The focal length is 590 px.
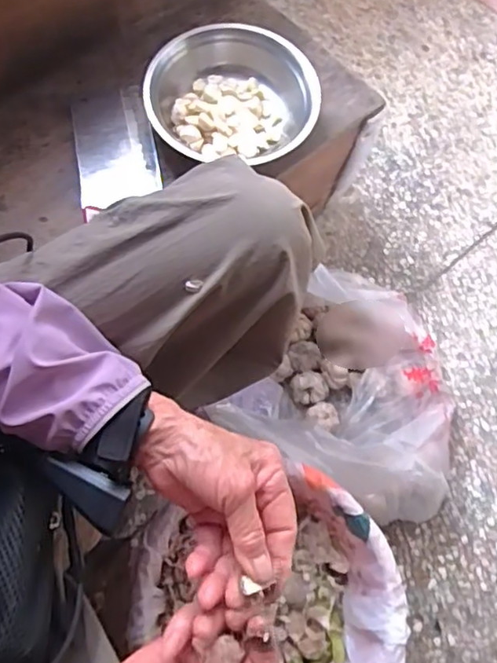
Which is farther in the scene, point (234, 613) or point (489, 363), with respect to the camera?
point (489, 363)

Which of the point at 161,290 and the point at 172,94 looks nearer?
the point at 161,290

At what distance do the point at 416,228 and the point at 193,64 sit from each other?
481mm

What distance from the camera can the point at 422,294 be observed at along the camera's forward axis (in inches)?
37.31

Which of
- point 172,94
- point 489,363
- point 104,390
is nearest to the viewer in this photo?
point 104,390

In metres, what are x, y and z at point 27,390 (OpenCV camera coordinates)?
(-0.153, 0.036, 0.408)

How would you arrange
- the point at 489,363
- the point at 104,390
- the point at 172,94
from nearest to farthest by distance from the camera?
the point at 104,390
the point at 172,94
the point at 489,363

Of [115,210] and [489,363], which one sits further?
[489,363]

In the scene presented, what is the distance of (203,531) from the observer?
1.523 feet

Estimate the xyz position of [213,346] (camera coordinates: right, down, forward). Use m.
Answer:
(-0.030, 0.006, 0.483)

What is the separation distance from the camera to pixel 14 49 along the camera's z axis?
2.041 feet

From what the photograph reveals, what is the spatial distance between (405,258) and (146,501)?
53.3 centimetres

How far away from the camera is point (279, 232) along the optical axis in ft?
1.44

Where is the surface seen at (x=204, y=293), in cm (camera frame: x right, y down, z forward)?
(-3.4, -3.2, 43.9)

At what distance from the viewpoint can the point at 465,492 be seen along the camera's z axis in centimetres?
87.5

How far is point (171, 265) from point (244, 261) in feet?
0.18

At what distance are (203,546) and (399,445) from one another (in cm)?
35.7

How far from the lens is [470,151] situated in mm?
1034

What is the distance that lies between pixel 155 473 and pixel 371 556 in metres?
0.30

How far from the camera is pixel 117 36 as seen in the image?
27.78 inches

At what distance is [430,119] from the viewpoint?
3.433 feet

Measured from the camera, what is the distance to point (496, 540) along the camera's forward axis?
2.831 feet

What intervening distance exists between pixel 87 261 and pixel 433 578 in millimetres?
645
